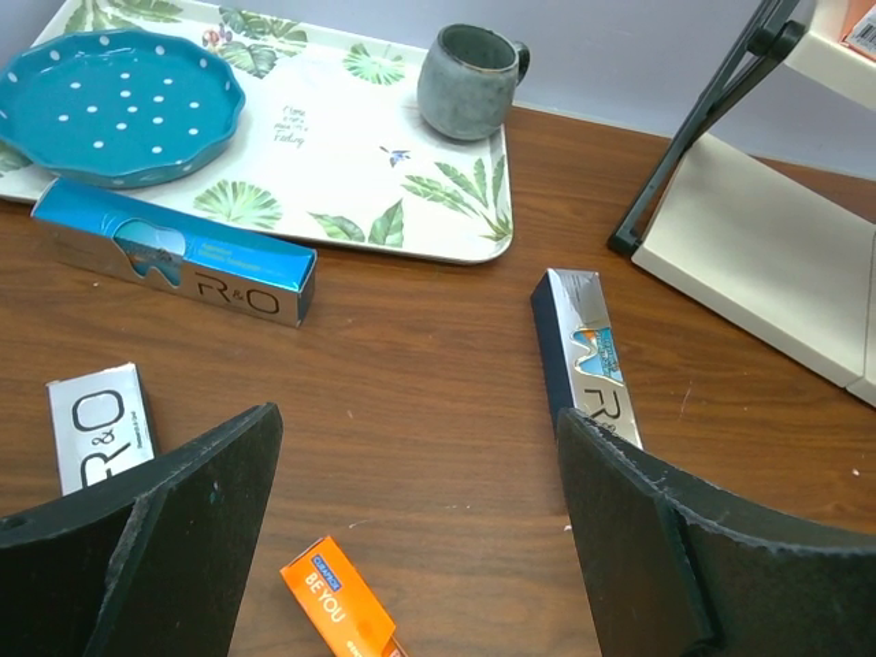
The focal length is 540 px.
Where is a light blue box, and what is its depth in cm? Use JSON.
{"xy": [111, 233], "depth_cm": 36.2}
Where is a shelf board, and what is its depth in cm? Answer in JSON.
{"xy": [819, 58], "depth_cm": 33.8}
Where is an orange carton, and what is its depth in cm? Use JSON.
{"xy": [357, 628], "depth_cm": 28.0}
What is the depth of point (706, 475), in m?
0.418
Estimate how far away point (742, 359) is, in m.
0.491
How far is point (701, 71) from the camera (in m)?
0.614
